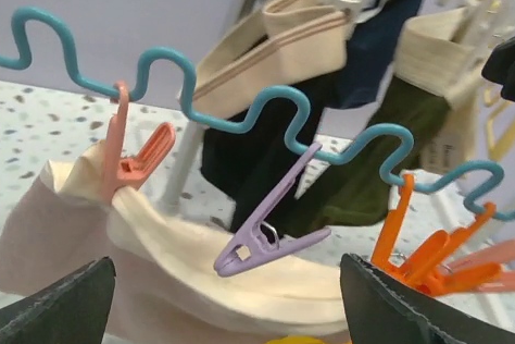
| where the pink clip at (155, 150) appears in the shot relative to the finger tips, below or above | above |
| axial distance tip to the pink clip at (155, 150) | 8.3 centimeters |
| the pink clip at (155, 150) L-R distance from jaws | left: 4.1 centimeters |
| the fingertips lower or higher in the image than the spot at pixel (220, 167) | lower |
